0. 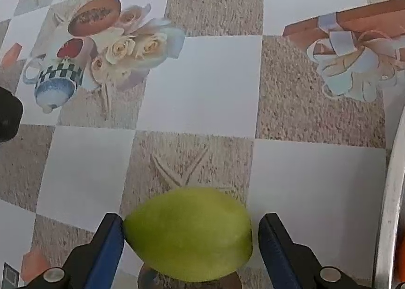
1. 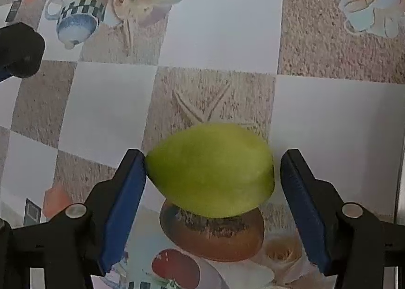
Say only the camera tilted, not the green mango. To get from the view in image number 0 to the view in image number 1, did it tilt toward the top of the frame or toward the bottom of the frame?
Toward the bottom of the frame.
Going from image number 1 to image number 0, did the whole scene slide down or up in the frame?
Down.
